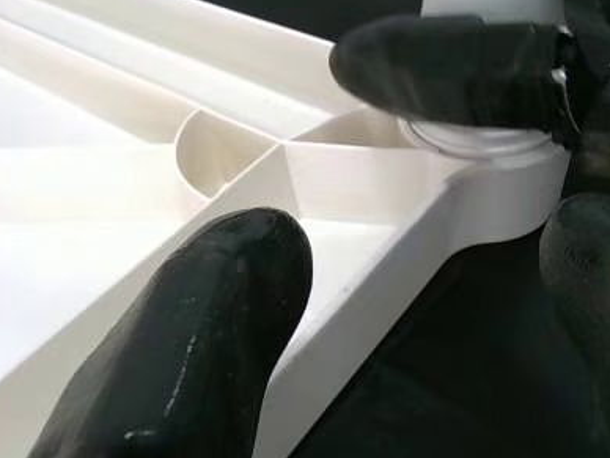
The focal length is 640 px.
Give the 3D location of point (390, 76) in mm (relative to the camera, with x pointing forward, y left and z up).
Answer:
(167, -23, 41)

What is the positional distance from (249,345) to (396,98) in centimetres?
11.1

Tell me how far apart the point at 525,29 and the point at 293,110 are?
0.113m

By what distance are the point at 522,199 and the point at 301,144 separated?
7.0 cm

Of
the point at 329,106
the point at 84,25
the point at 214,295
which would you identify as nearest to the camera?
the point at 214,295

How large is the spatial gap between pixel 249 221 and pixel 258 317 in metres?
0.016

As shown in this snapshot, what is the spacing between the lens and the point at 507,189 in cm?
18.6

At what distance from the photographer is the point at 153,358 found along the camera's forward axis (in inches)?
2.52

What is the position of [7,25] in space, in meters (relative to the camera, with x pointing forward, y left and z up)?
(0.299, 0.136, 0.093)

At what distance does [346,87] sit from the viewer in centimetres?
18.3

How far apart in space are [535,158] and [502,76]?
0.138ft

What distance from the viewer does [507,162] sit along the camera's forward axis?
18.0 cm

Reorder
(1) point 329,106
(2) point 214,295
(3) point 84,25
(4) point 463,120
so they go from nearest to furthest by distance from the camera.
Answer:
(2) point 214,295 → (4) point 463,120 → (1) point 329,106 → (3) point 84,25

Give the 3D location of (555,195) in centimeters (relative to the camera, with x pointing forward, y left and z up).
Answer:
(19.9, -8.1, 1.1)

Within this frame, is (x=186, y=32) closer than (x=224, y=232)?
No

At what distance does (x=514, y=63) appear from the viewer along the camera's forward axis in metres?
0.143

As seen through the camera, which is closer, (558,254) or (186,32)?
(558,254)

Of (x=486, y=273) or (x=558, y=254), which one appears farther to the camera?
(x=486, y=273)

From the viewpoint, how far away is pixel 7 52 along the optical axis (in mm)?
304

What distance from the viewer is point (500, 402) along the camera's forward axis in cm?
17.6

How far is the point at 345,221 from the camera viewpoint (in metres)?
0.212

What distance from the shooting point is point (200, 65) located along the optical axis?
0.268 m
